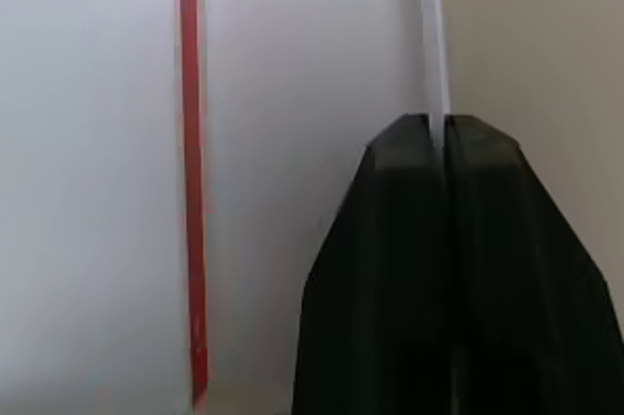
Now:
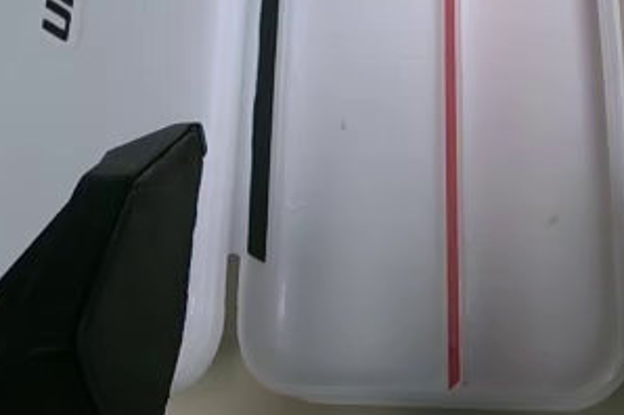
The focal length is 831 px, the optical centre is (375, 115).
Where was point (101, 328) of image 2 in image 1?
on the gripper
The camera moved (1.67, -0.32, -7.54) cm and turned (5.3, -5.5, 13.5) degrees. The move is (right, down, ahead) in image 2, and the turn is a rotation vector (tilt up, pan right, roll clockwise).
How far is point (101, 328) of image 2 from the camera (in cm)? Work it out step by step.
Same point in image 1: it moves with the camera, so can't triangulate
Estimated depth ≈ 8.6 cm
